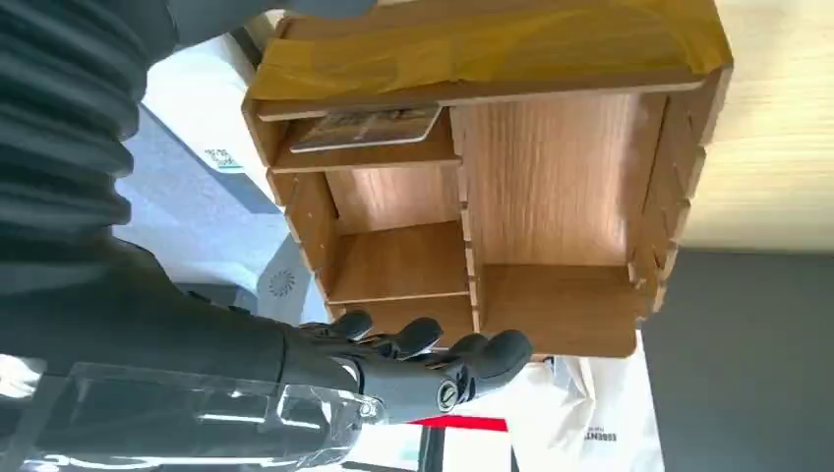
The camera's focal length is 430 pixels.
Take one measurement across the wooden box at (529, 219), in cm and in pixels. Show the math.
True span ≈ 20.5 cm
Opposite edges: (294, 237), (689, 207)
Apparent span = √((689 − 294)² + (237 − 207)²) = 396 px
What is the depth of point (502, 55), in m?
0.183
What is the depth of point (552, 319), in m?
0.269
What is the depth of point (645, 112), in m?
0.212
